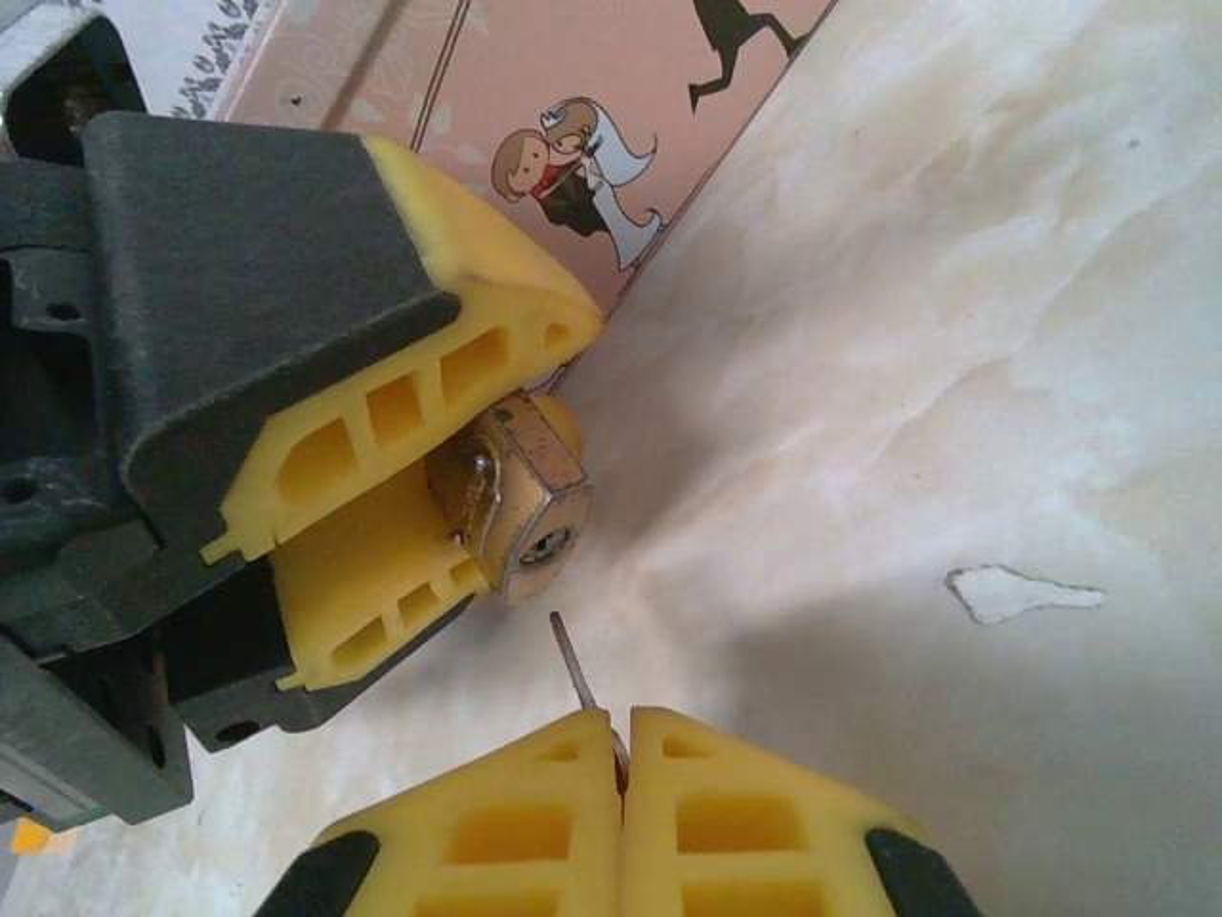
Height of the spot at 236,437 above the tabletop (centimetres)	7.4
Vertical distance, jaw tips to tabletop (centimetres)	2.1
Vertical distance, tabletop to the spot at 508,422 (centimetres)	3.9
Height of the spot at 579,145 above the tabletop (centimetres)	2.9
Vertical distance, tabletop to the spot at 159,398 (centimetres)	8.2
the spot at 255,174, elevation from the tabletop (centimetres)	8.1
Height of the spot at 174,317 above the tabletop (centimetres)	8.3
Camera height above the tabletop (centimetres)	8.8
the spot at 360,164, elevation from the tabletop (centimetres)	7.1
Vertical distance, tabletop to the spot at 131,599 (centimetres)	7.6
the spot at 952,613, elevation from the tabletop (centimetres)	0.0
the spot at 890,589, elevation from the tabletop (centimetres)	0.0
